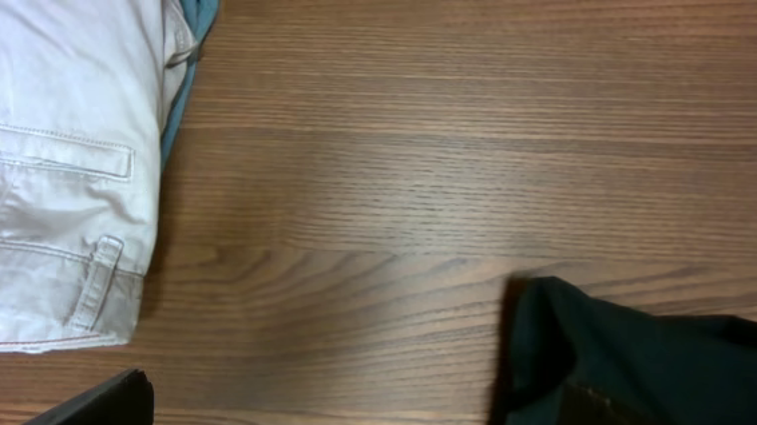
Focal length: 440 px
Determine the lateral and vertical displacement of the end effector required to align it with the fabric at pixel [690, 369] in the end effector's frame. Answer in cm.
Right: 25.6 cm; down: 16.0 cm.
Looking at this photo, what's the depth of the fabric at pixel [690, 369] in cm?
32.9 cm.
